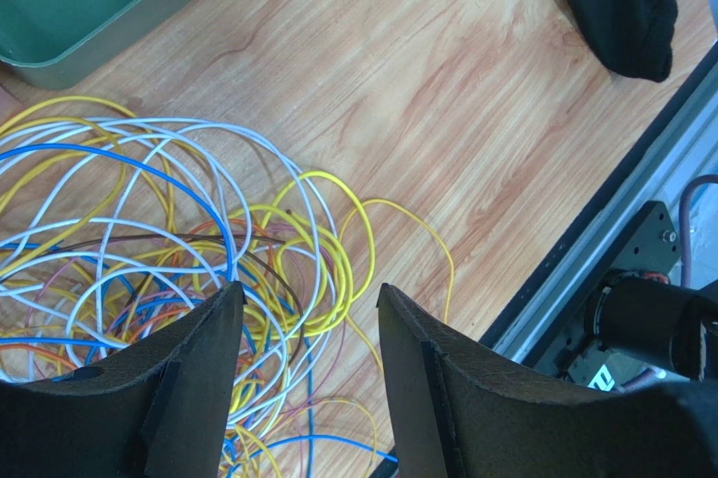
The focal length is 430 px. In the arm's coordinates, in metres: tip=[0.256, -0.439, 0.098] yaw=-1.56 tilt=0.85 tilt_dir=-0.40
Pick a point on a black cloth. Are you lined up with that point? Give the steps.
Black cloth: at (623, 25)
Where the gripper would land, going straight down: (249, 263)
Error right in the picture: about 0.269 m
Error up in the picture: about 0.156 m
Picture right, in the arm's axes = (cos(yaw), sin(yaw)) = (cos(-1.56), sin(-1.56)) = (0.011, -1.000)
Picture up, in the arm's axes = (-sin(yaw), cos(yaw)) = (1.000, 0.011)
Move = error right * picture right + error up * picture up = 0.269 * (0.011, -1.000) + 0.156 * (1.000, 0.011) = (0.159, -0.267) m
Target = tip + move = (0.256, -0.439) + (0.159, -0.267) = (0.415, -0.706) m
Distance to move = sqrt(0.159^2 + (-0.267)^2) = 0.311 m
Lined up (within 0.02 m)? 0.311 >= 0.02, so no
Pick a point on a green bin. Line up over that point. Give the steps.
Green bin: at (54, 37)
Where the gripper would land, going straight down: (249, 263)
Error right in the picture: about -0.082 m
Error up in the picture: about 0.100 m
Picture right, in the arm's axes = (cos(yaw), sin(yaw)) = (cos(-1.56), sin(-1.56)) = (0.011, -1.000)
Picture up, in the arm's axes = (-sin(yaw), cos(yaw)) = (1.000, 0.011)
Move = error right * picture right + error up * picture up = -0.082 * (0.011, -1.000) + 0.100 * (1.000, 0.011) = (0.099, 0.083) m
Target = tip + move = (0.256, -0.439) + (0.099, 0.083) = (0.355, -0.356) m
Distance to move = sqrt(0.099^2 + 0.083^2) = 0.129 m
Lined up already (within 0.02 m)? 0.129 >= 0.02, so no
